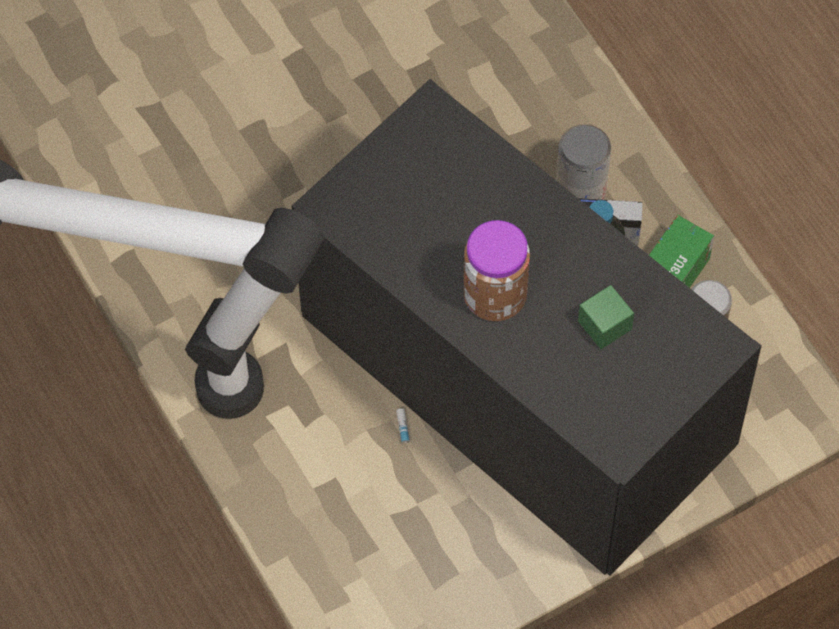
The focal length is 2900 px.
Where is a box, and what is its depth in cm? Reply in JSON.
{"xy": [683, 250], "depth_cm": 364.2}
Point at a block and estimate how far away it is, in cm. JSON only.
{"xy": [605, 317], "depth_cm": 331.0}
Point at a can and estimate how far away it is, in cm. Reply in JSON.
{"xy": [584, 161], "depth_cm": 363.5}
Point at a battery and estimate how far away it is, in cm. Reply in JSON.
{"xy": [402, 426], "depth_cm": 359.7}
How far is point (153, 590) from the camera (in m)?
4.36
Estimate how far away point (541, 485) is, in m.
3.46
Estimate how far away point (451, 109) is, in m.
3.48
